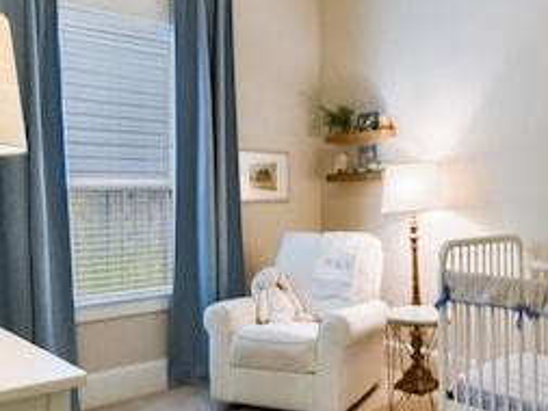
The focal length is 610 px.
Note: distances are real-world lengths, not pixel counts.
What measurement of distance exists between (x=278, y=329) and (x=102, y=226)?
3.87ft

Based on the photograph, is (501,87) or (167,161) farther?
(167,161)

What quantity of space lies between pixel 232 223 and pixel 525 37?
1.99m

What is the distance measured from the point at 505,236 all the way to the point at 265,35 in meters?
2.13

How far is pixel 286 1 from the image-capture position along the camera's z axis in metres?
4.21

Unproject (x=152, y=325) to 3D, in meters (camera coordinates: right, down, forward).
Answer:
(-0.67, 0.69, 3.67)

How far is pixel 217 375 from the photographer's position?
3212 mm

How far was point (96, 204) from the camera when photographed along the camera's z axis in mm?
3534

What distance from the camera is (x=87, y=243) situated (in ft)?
11.5

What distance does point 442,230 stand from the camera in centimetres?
346

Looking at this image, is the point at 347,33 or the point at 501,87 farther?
the point at 347,33

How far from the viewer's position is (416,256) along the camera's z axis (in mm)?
3475

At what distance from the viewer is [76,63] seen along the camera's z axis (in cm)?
345

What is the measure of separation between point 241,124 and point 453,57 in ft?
4.64

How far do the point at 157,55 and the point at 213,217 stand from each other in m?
1.01

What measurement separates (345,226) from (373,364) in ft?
3.87

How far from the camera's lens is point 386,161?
12.6 ft

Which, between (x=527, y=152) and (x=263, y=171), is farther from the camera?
(x=263, y=171)

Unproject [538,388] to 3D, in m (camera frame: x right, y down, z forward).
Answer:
(1.07, 0.73, 2.33)

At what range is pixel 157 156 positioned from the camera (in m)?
3.72

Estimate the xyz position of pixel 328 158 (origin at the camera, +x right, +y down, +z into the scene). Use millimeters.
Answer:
(410, -337, 4343)
